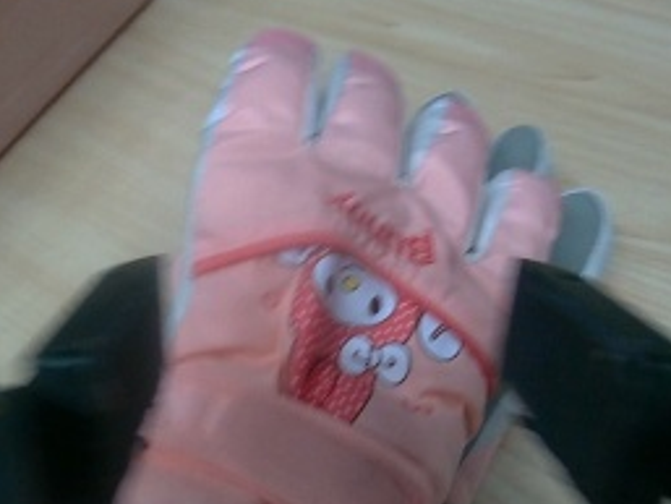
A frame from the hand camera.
Report the point-to-point distance between point (345, 228) and the pink glove seen at (340, 340).

2.8 centimetres

Please determine how far apart point (434, 259) and point (275, 124) are.

5.6 centimetres

Is the pink glove seen at (340, 340) less than 5.7 centimetres away from where the picture was taken?

no

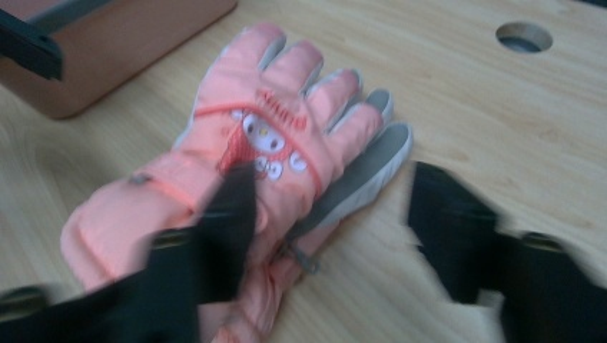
Report the point-to-point distance between the glove seen at (265, 156) and point (447, 182).

10.2 centimetres

Please determine how far apart point (254, 112) and point (16, 20) are.

12.1 centimetres

Is the glove seen at (265, 156) less than 31 centimetres away from where the picture was taken?

yes

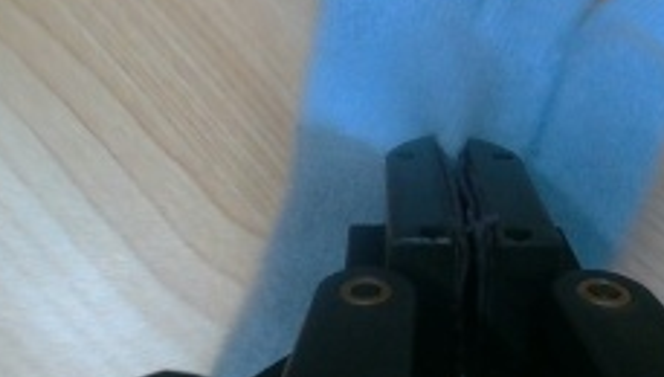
Report the point-to-point distance between point (494, 216) and point (146, 361).

8.1 centimetres

Please determine how far apart the light blue glove seen at (468, 4) and point (85, 82) are.

8.5 centimetres

Is the light blue glove seen at (468, 4) less than 7 centimetres away from where the picture was taken?

no

